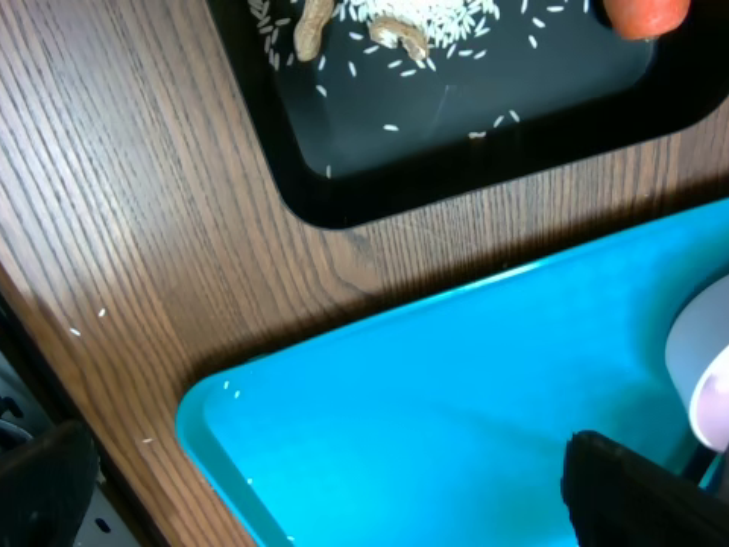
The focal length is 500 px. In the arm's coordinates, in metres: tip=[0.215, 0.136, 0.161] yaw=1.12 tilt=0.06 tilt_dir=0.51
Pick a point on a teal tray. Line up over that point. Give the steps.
Teal tray: at (378, 438)
Spot straight below the gripper: (314, 187)
Error right in the image ≈ 0.041 m
Error up in the image ≈ -0.177 m
Image right, in the arm's axes = (cos(yaw), sin(yaw)) = (cos(1.12), sin(1.12)) = (0.436, 0.900)
Image up, in the arm's axes = (-sin(yaw), cos(yaw)) = (-0.900, 0.436)
Move = error right * image right + error up * image up = 0.041 * (0.436, 0.900) + (-0.177) * (-0.900, 0.436) = (0.177, -0.040) m
New position = tip + move = (0.215, 0.136) + (0.177, -0.040) = (0.392, 0.096) m
Length of the move = sqrt(0.177^2 + (-0.040)^2) = 0.181 m
Lined up already (within 0.02 m)? 0.181 >= 0.02, so no
